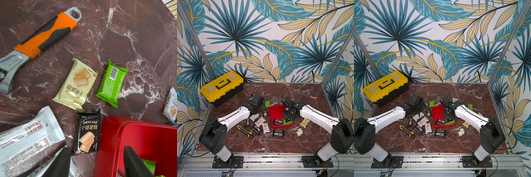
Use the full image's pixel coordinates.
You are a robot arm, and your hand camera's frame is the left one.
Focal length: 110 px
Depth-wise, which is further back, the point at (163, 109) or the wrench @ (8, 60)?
point at (163, 109)

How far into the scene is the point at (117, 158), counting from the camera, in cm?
15.9

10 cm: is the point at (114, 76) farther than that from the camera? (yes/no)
yes

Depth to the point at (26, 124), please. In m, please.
0.151

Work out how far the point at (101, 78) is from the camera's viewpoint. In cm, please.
22.0

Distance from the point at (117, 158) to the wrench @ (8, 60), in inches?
7.9

